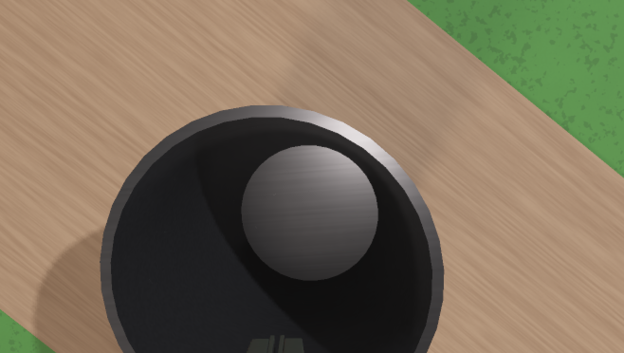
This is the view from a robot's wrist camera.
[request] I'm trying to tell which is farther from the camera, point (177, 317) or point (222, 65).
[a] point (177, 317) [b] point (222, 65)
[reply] [b] point (222, 65)
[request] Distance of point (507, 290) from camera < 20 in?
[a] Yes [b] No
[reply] [a] Yes
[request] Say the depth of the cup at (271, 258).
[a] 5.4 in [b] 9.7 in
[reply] [b] 9.7 in
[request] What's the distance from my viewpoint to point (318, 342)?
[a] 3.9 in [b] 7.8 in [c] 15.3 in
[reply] [b] 7.8 in
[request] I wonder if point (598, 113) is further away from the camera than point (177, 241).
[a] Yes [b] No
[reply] [a] Yes
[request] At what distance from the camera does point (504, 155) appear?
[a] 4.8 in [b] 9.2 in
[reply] [b] 9.2 in
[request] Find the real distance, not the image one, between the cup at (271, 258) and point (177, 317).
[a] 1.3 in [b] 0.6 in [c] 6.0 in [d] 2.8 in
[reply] [d] 2.8 in
